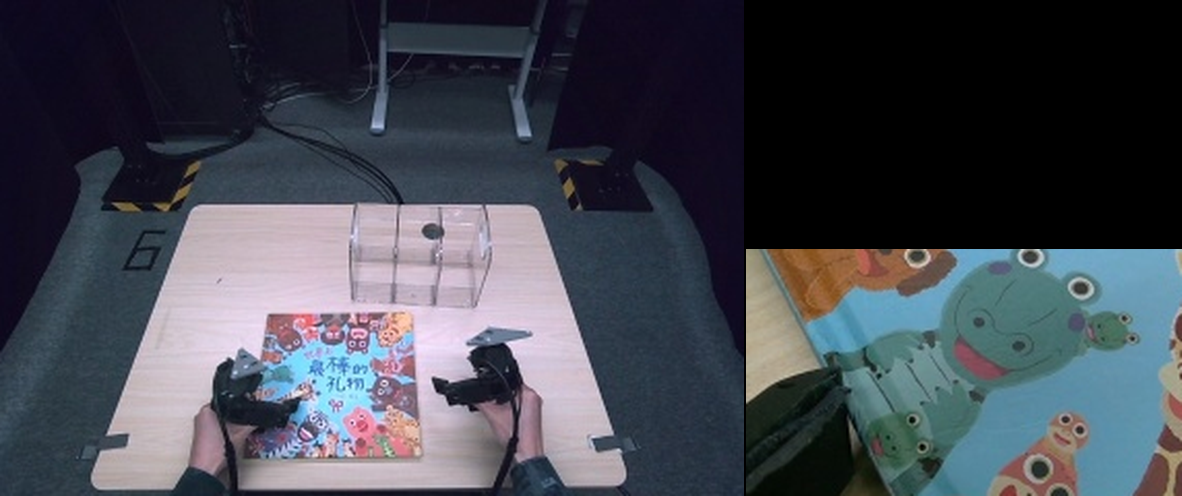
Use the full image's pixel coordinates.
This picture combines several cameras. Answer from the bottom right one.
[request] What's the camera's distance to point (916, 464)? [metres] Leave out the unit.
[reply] 0.088
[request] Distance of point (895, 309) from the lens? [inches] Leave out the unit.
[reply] 4.0
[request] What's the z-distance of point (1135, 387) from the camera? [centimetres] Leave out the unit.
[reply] 9.1
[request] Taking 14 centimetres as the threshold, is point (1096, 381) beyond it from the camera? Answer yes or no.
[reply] No.
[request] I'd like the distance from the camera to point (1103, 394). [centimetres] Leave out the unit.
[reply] 9.1
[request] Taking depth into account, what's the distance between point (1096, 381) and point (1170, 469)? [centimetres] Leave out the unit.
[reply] 2.2
